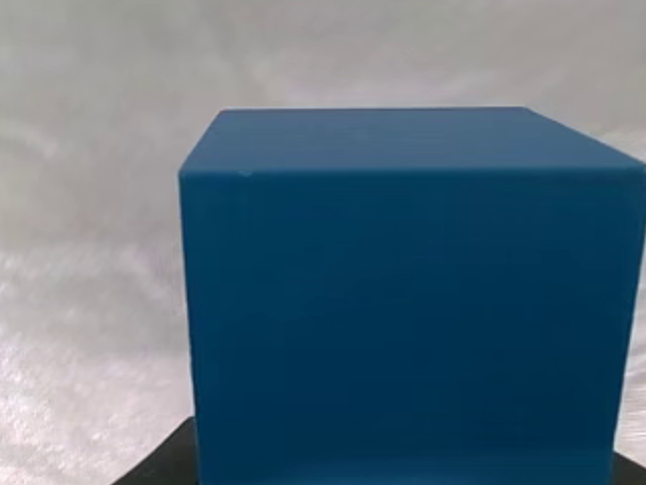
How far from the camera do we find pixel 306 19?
0.493ft

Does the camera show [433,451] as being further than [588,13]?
No

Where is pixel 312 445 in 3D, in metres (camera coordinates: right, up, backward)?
(-0.001, -0.019, -0.073)

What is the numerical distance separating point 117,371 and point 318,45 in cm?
7.6

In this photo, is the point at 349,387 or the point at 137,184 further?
the point at 137,184

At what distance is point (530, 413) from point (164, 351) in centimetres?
10.2

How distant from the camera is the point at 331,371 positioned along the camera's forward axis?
0.07 meters

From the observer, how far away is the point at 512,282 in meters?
0.07

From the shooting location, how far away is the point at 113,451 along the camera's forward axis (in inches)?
6.47

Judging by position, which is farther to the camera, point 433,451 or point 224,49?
point 224,49

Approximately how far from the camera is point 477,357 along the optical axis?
7.1cm

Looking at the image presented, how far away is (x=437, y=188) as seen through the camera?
6.7 centimetres

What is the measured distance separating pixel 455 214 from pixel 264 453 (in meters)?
0.03

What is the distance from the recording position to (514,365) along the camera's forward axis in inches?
2.81

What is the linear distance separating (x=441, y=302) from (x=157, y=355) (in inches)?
4.01

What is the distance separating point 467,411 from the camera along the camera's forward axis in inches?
2.85

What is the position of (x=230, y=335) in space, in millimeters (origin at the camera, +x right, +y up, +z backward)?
(-8, -8, -70)

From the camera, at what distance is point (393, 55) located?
0.500ft

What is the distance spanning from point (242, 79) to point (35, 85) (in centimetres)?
3.9

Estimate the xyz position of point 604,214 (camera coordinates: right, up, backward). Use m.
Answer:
(0.024, 0.002, -0.068)
